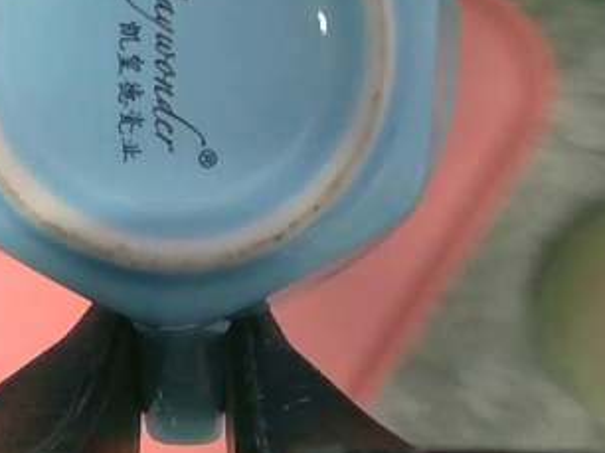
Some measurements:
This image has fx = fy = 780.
The blue mug at (x=176, y=18) sits three inches from the camera.
The distance from the blue mug at (x=176, y=18) to the pink tray at (x=463, y=177) is nine inches.
Between the surface at (x=433, y=202) and the surface at (x=335, y=18), the greater distance from the camera belongs to the surface at (x=433, y=202).
Of the two, the surface at (x=325, y=428) and the surface at (x=501, y=123), the farther is the surface at (x=501, y=123).
The surface at (x=600, y=196) lies at a distance from the surface at (x=38, y=293) of about eight inches.
